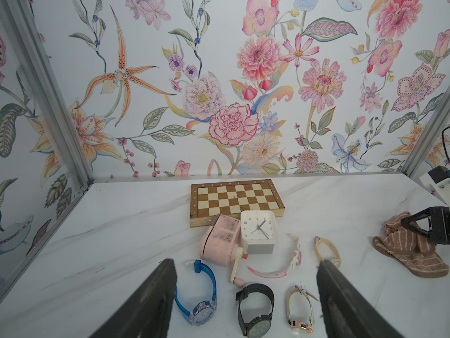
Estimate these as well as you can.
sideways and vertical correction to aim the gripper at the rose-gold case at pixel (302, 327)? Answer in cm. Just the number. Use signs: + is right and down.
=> [+7.8, +25.9]
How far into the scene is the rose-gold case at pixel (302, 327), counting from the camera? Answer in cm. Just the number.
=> 29.8
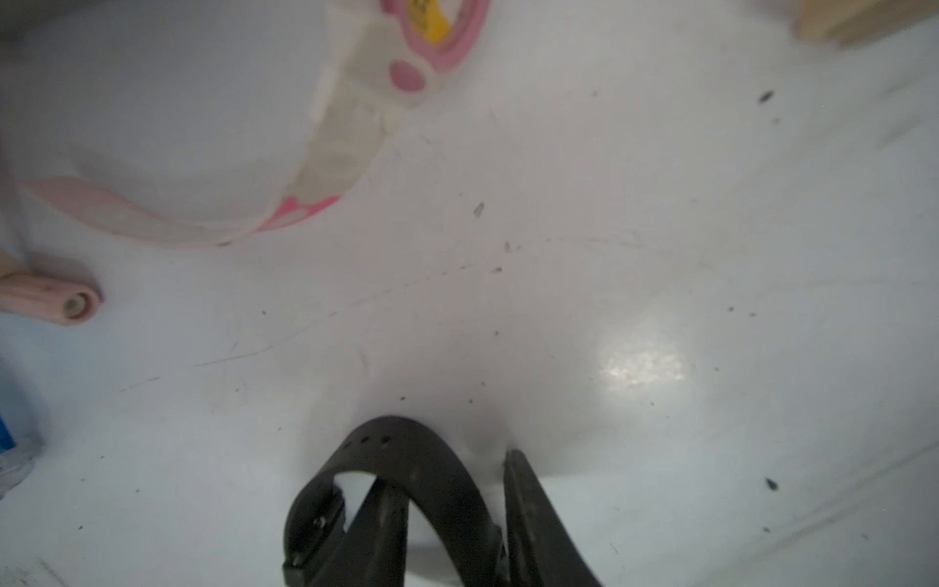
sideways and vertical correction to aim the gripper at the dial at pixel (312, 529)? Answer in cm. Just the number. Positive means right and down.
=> [-4.8, +2.1]
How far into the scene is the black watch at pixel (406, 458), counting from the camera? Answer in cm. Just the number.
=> 8.5
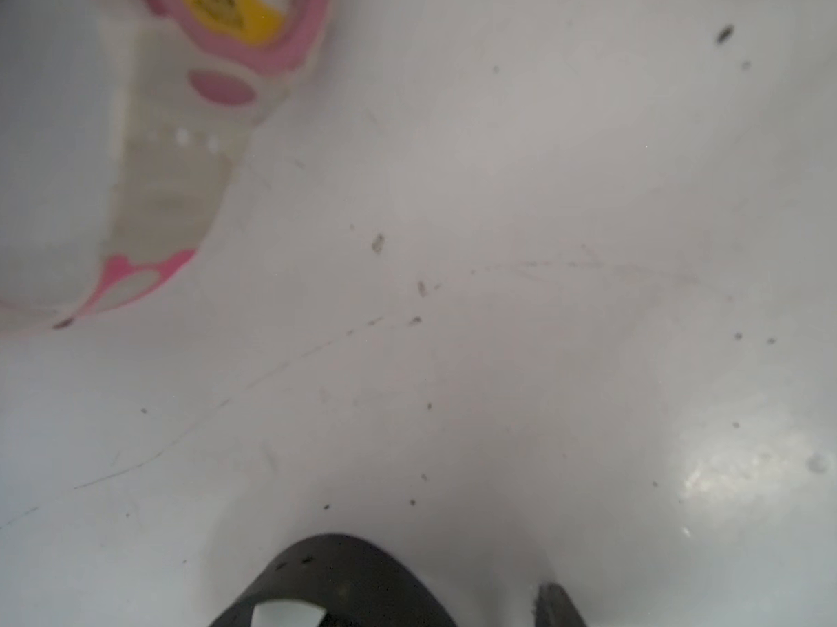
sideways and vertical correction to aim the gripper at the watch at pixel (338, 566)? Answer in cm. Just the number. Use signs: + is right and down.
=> [-2.5, -1.0]
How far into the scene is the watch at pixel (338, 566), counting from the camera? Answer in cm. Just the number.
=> 9.3
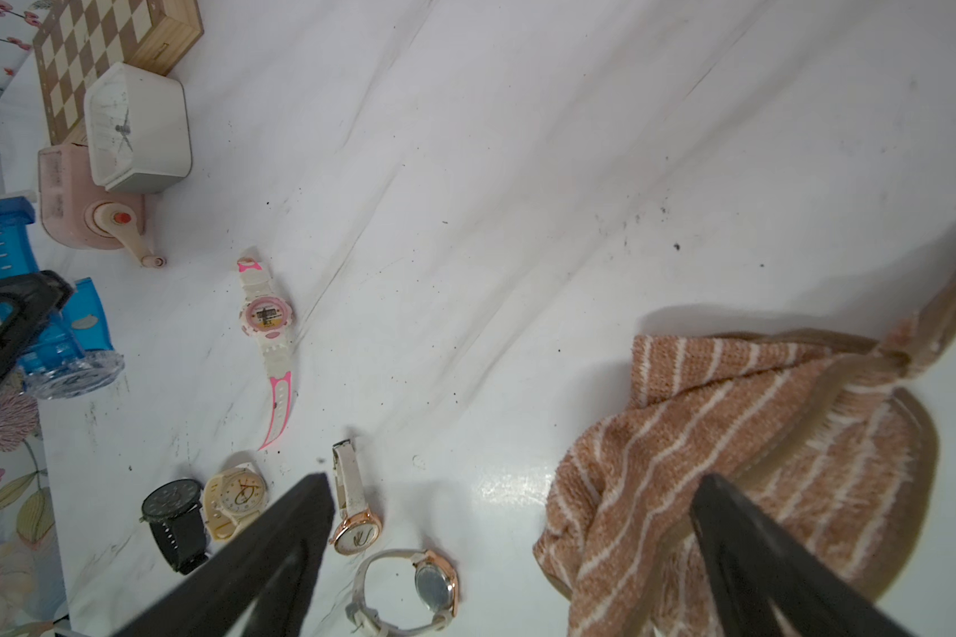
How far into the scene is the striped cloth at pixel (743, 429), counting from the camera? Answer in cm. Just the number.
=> 15.2
